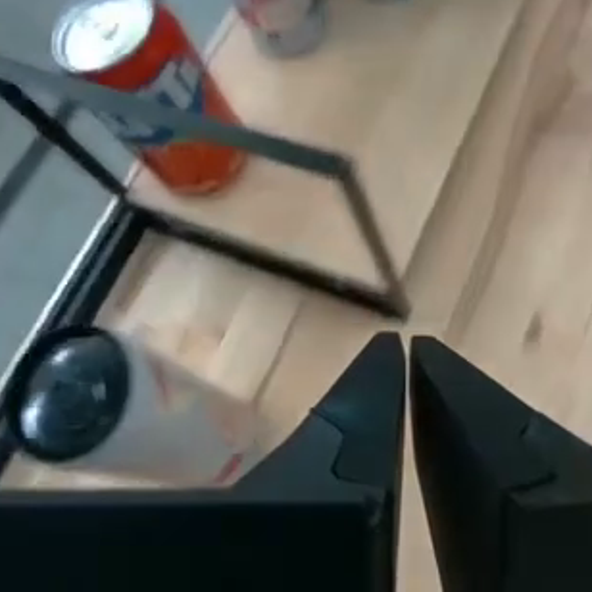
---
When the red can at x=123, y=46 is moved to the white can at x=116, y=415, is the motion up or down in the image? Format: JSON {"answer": "down"}
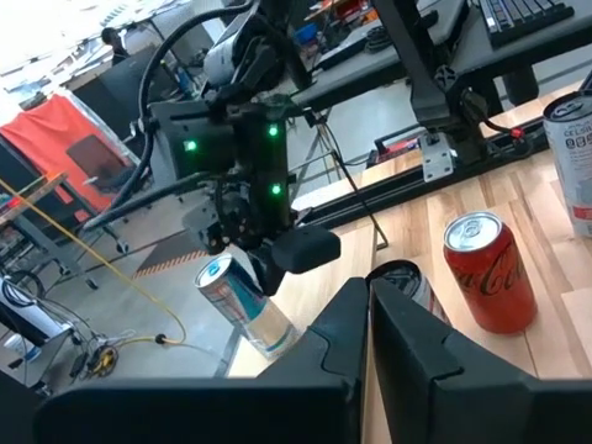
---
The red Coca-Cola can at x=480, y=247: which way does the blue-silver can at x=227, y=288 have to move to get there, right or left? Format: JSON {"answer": "right"}
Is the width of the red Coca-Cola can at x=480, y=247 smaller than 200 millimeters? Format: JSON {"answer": true}
